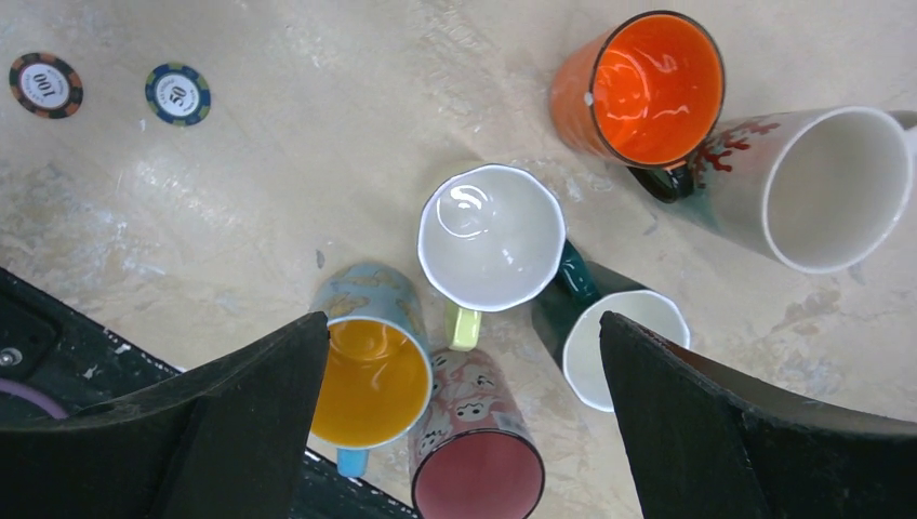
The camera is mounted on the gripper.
Operator: Horizontal position check: is the orange cup at (638,89) right or left of the pink ghost mug at (476,458) in the image?
Robot: right
Operator: When the orange cup at (638,89) is moved to the pink ghost mug at (476,458), is the motion up or down in the image?
Robot: down
Operator: Will moving the gripper forward by 0.68 inches overshoot the pink ghost mug at (476,458) at the fingertips?
Robot: no
